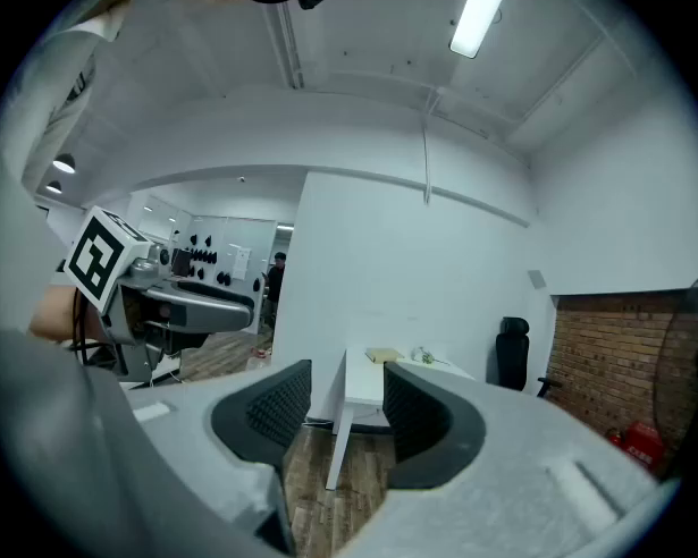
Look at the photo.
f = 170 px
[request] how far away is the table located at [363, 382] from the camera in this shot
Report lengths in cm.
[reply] 72.2 cm
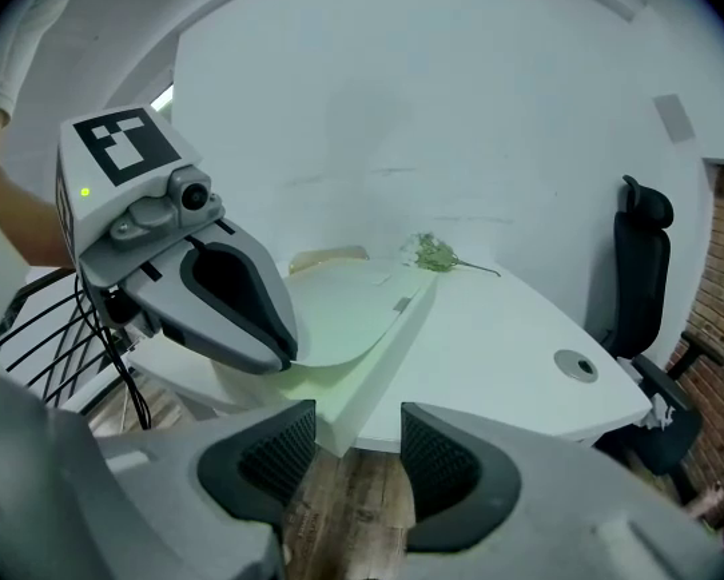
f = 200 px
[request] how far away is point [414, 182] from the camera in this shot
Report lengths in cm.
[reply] 56.9 cm
